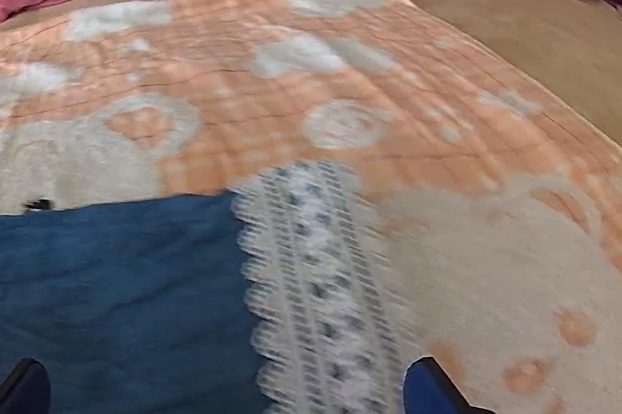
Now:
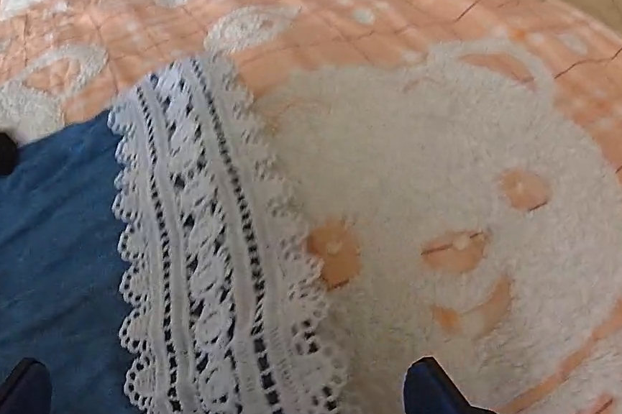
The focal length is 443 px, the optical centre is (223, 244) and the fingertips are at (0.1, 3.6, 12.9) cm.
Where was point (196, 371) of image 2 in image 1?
out of view
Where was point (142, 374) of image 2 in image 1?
out of view
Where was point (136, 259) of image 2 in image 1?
[279, 358]
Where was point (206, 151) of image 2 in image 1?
[342, 265]
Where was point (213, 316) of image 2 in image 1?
out of view
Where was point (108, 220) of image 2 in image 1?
[240, 312]
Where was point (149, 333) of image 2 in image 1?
out of view
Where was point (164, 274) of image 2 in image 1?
[309, 378]
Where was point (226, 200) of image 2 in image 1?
[366, 318]
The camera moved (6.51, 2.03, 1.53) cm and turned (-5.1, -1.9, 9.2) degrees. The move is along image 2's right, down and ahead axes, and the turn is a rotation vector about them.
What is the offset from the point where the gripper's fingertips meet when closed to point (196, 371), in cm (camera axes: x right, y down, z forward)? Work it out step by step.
Match in image 1: out of view, so can't triangulate
Depth ≈ 12.4 cm
Right of the camera ≈ -0.8 cm
Down from the camera ≈ 3.7 cm
From the fingertips = (right, down, depth) - fingertips = (-0.8, 3.7, 12.4) - (0.1, 3.6, 12.9) = (-0.9, 0.1, -0.5) cm
Is that point where the fingertips would close? yes
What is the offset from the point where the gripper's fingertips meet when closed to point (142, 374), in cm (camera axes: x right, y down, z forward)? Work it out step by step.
Match in image 1: out of view, so can't triangulate
Depth ≈ 13.4 cm
Right of the camera ≈ -2.6 cm
Down from the camera ≈ 4.1 cm
From the fingertips = (right, down, depth) - fingertips = (-2.6, 4.1, 13.4) - (0.1, 3.6, 12.9) = (-2.7, 0.5, 0.5) cm
Is that point where the fingertips would close? maybe
